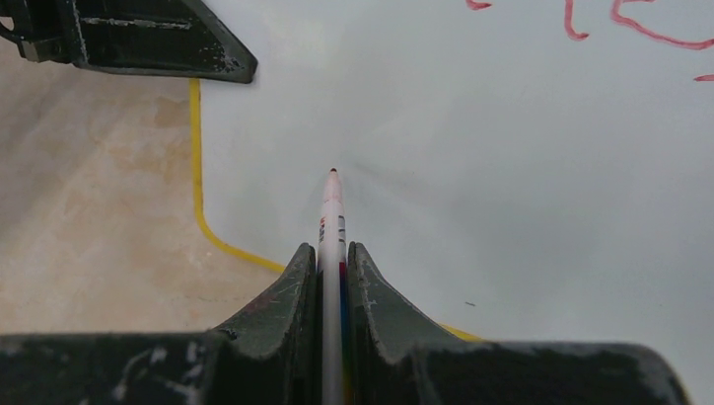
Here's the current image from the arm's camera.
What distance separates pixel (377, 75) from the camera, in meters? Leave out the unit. 0.191
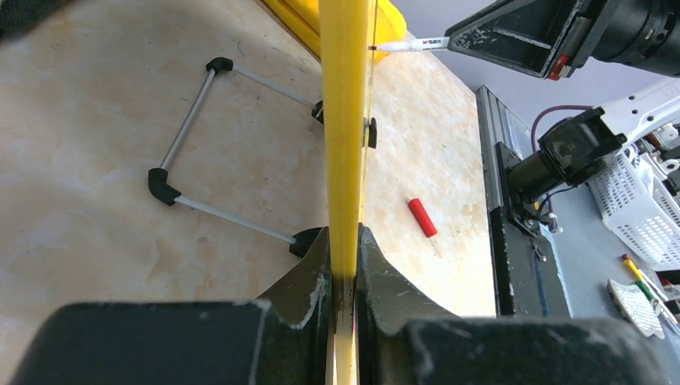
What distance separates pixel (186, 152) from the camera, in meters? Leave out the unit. 0.265
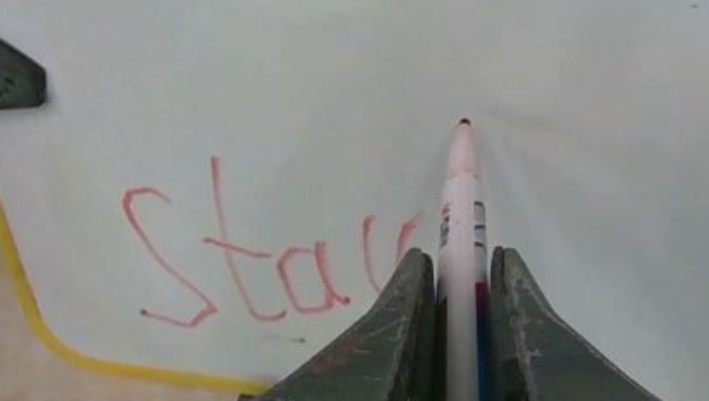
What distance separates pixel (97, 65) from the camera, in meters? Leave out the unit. 0.243
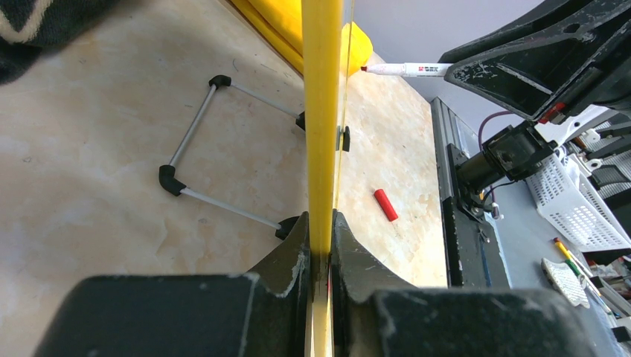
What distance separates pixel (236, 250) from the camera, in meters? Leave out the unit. 0.245
